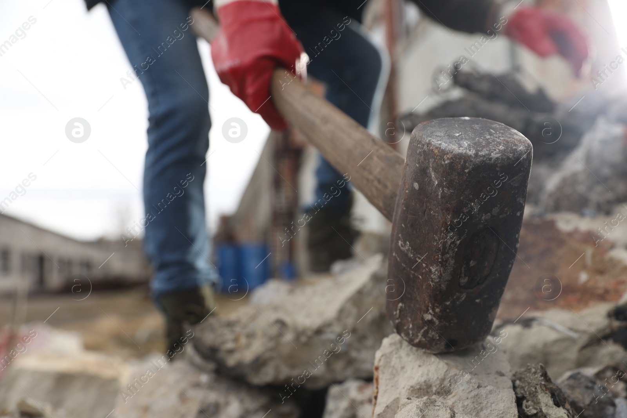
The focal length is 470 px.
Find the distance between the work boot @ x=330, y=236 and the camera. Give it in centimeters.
About 117.7 cm.
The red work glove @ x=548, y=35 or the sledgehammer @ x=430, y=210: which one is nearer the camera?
The sledgehammer.
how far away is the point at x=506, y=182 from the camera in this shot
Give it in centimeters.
About 48.3 cm.
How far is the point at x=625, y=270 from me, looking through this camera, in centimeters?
About 71.7 cm.
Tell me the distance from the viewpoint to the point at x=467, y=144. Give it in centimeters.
About 48.3 cm.
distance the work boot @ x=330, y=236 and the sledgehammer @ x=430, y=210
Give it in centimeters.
About 68.8 cm.
